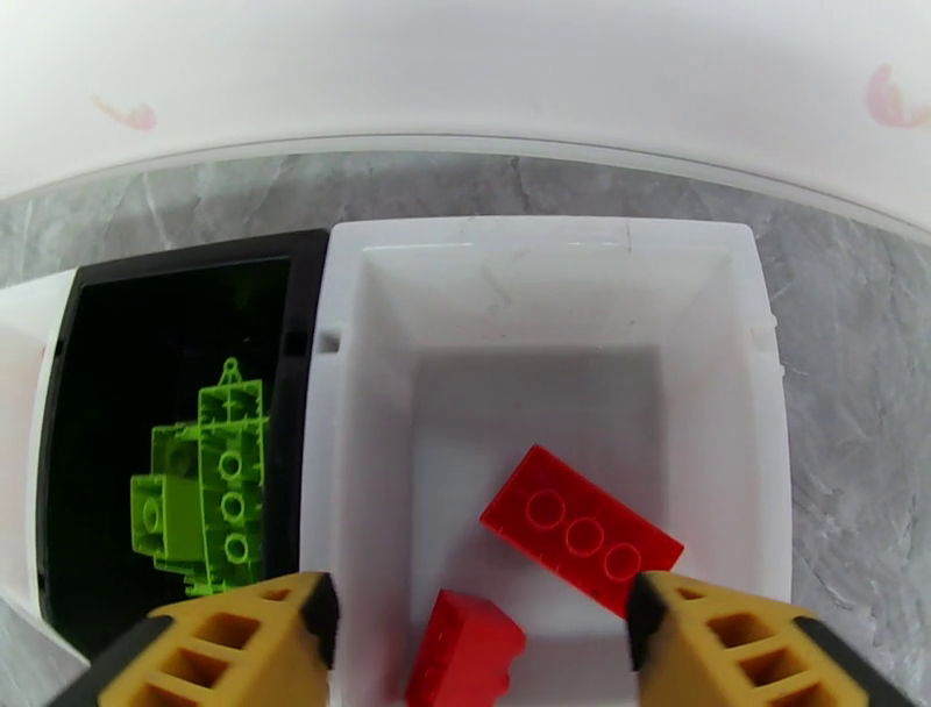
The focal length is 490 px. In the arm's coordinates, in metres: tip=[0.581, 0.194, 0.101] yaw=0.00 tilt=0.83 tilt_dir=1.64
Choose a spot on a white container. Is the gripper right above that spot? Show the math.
White container: pixel (612, 342)
Where the gripper would land: (500, 568)
Offset right in the image ≈ 0.045 m
Offset up in the image ≈ 0.082 m
Image right, in the arm's axes = (cos(yaw), sin(yaw)) = (cos(0.00), sin(0.00)) = (1.000, 0.000)
Image up, in the arm's axes = (-sin(yaw), cos(yaw)) = (0.000, 1.000)
Move = offset right * image right + offset up * image up = 0.045 * (1.000, 0.000) + 0.082 * (0.000, 1.000) = (0.045, 0.082) m
Goal = tip + move = (0.581, 0.194) + (0.045, 0.082) = (0.626, 0.276) m
Distance to move = sqrt(0.045^2 + 0.082^2) = 0.094 m
Lined up (within 0.02 m)? 0.094 >= 0.02, so no
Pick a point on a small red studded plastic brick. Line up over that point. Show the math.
Small red studded plastic brick: pixel (547, 512)
Where the gripper would land: (500, 568)
Offset right in the image ≈ 0.017 m
Offset up in the image ≈ 0.020 m
Image right, in the arm's axes = (cos(yaw), sin(yaw)) = (cos(0.00), sin(0.00)) = (1.000, 0.000)
Image up, in the arm's axes = (-sin(yaw), cos(yaw)) = (0.000, 1.000)
Move = offset right * image right + offset up * image up = 0.017 * (1.000, 0.000) + 0.020 * (0.000, 1.000) = (0.017, 0.020) m
Goal = tip + move = (0.581, 0.194) + (0.017, 0.020) = (0.598, 0.214) m
Distance to move = sqrt(0.017^2 + 0.020^2) = 0.026 m
Lined up before the move (within 0.02 m)? 0.026 >= 0.02, so no
